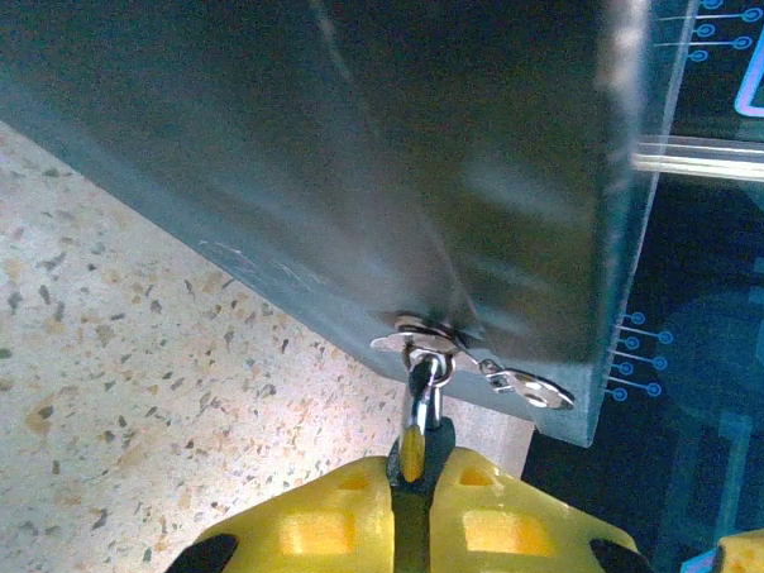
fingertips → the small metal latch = 3 centimeters
